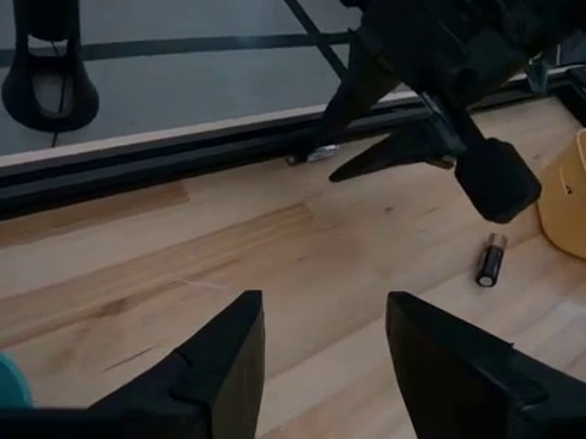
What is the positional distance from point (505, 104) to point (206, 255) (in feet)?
1.269

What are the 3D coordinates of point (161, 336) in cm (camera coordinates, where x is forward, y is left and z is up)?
(23.1, 6.8, -6.0)

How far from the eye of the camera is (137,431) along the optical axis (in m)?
0.036

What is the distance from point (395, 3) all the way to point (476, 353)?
0.661 ft

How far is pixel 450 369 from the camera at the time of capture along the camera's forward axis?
2.92 inches

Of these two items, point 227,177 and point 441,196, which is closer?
point 227,177

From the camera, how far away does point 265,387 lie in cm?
23.7

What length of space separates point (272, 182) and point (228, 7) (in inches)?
69.07

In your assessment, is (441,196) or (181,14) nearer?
(441,196)

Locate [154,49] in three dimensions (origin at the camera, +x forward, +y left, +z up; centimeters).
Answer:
(155.7, 47.4, 57.9)

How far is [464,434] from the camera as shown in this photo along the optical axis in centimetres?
7.0

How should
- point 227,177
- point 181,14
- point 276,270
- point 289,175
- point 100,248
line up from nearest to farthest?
1. point 100,248
2. point 276,270
3. point 227,177
4. point 289,175
5. point 181,14

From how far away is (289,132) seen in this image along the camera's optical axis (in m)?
0.327

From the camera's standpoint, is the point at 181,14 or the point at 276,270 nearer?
the point at 276,270

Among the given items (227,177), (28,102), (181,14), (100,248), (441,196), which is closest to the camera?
(100,248)

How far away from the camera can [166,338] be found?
232 mm

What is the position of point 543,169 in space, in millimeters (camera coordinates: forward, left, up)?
(454, -246, 49)

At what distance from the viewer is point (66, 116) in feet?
4.085

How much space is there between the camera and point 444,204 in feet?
1.212

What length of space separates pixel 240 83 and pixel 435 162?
1.453 meters

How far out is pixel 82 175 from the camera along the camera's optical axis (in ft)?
0.804

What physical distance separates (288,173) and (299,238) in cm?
5.2

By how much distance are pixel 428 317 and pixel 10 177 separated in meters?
0.225
